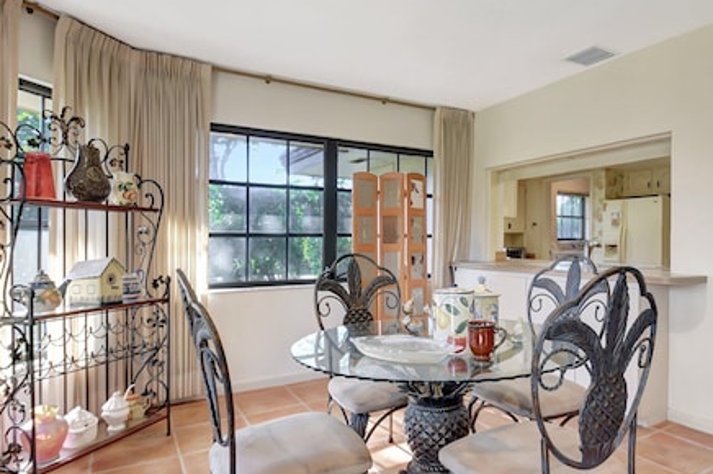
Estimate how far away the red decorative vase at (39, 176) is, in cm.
237.5
